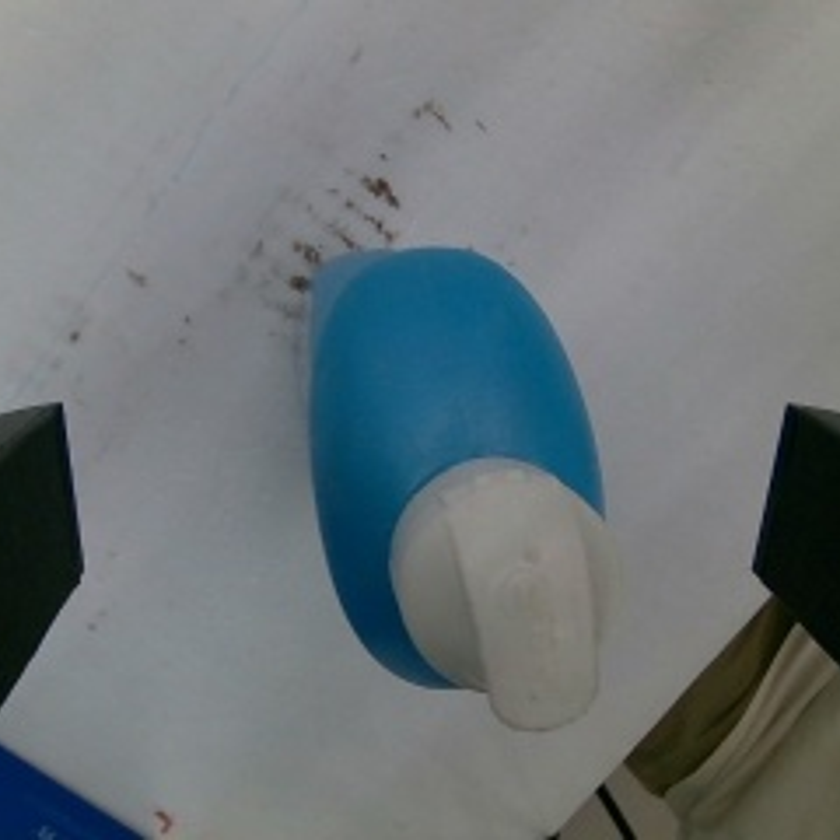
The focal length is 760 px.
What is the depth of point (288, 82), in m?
0.267
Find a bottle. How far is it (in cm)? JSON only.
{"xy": [467, 533], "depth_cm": 10.4}
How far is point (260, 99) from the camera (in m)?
0.267
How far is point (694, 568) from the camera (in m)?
0.314
